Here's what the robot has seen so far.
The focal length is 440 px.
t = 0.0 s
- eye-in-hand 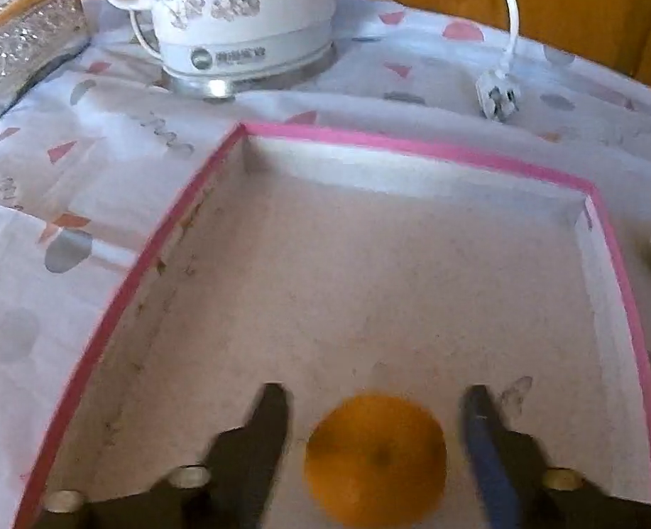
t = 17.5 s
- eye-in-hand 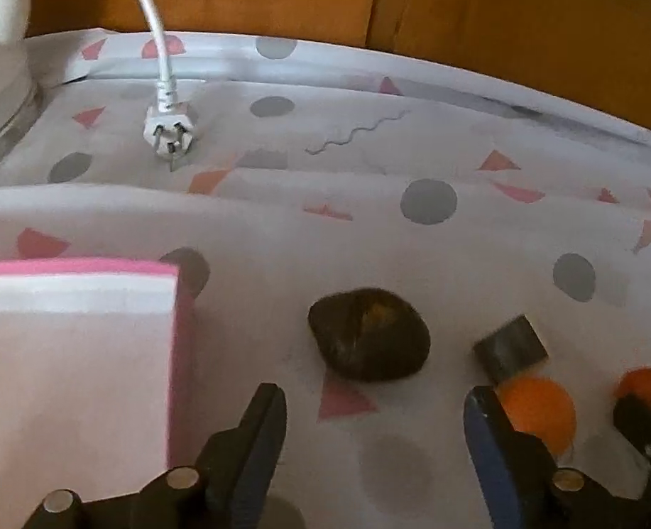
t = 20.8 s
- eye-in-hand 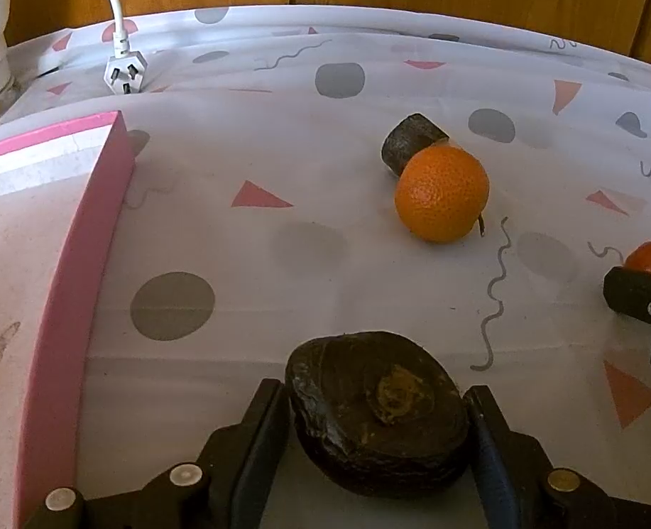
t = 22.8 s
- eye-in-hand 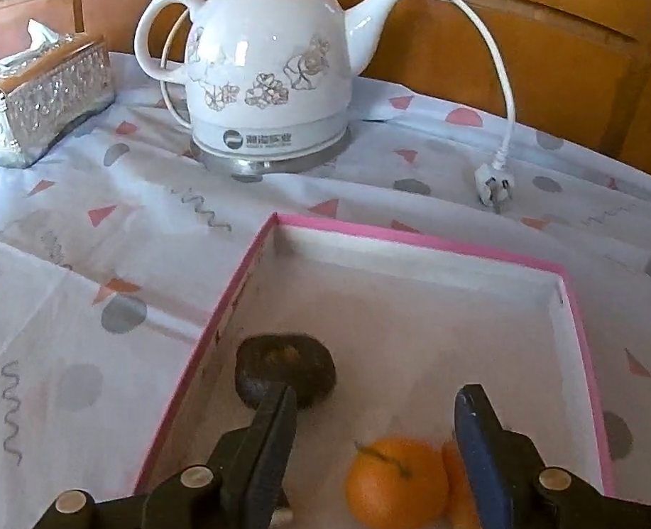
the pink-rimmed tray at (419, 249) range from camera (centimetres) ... 25.7
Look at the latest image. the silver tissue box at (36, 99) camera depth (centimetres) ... 36.0
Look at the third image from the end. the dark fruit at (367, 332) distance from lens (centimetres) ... 16.5
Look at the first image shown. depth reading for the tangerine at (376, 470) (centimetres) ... 10.0
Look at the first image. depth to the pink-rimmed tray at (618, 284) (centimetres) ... 14.6
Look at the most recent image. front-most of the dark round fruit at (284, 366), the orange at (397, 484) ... orange
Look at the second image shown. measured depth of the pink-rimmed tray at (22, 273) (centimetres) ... 16.3
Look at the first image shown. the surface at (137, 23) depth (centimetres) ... 34.6
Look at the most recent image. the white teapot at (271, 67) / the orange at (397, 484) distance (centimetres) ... 28.3
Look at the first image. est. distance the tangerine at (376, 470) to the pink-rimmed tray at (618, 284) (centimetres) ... 12.3
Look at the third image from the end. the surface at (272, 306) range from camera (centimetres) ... 19.2
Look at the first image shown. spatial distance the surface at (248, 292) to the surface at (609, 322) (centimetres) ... 14.9
